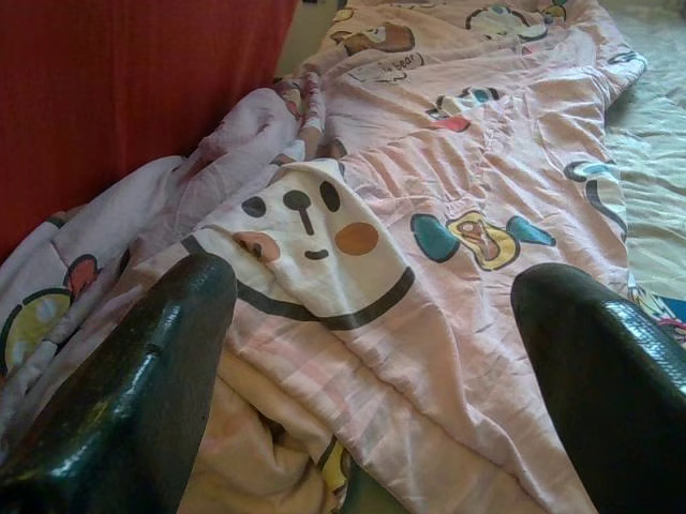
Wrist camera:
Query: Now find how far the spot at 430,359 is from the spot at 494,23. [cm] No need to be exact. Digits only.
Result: 94
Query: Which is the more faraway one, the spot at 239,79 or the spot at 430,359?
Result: spot at 239,79
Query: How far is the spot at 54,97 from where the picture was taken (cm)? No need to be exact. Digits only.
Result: 28
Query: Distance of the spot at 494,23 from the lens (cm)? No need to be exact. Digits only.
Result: 96
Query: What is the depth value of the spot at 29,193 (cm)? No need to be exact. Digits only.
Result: 30
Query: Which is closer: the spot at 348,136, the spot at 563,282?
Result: spot at 563,282
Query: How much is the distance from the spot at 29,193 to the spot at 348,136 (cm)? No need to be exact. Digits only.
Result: 34
